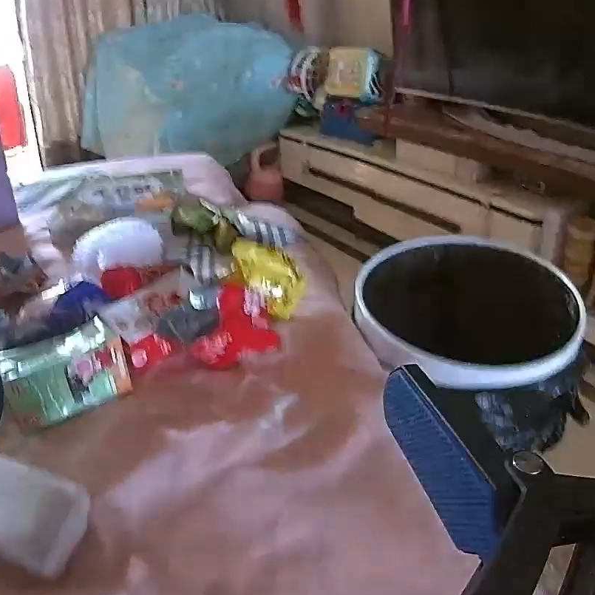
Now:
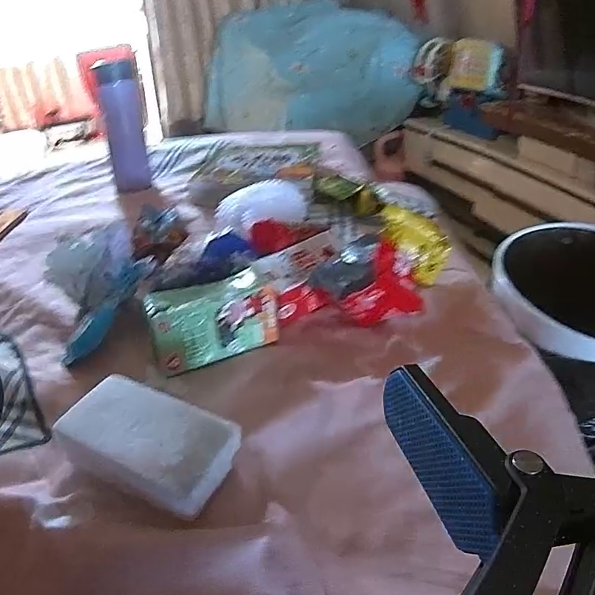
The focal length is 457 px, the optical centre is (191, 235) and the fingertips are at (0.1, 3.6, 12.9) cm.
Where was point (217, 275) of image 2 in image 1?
[69, 326]
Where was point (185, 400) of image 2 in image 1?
[36, 464]
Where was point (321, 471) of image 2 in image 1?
[178, 522]
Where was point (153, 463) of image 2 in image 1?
[11, 529]
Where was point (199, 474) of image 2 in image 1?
[50, 541]
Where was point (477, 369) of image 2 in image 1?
[334, 408]
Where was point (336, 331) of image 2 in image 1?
[191, 376]
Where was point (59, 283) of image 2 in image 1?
out of view
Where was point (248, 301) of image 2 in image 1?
[96, 355]
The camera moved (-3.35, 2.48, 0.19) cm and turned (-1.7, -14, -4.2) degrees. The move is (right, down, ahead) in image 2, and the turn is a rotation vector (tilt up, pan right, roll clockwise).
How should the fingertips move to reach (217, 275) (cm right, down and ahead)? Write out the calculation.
Same point in image 1: (69, 326)
Lens distortion: too large to triangulate
Depth ≈ 33.1 cm
Right of the camera = (x - centre x) × depth / focal length = (217 - 191) × 33.1 / 457 = 1.9 cm
Down from the camera = (y - centre y) × depth / focal length = (275 - 235) × 33.1 / 457 = 2.9 cm
Offset = (right, down, depth) - fingertips = (1.9, 2.9, 33.1) - (0.1, 3.6, 12.9) = (1.8, -0.7, 20.2) cm
Is that point where the fingertips would close? no
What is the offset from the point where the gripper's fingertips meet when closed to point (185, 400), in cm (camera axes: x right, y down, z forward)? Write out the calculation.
Same point in image 1: (36, 464)
Lens distortion: too large to triangulate
Depth ≈ 27.2 cm
Right of the camera ≈ -0.3 cm
Down from the camera ≈ 10.3 cm
Offset = (right, down, depth) - fingertips = (-0.3, 10.3, 27.2) - (0.1, 3.6, 12.9) = (-0.4, 6.7, 14.3) cm
Is that point where the fingertips would close? no
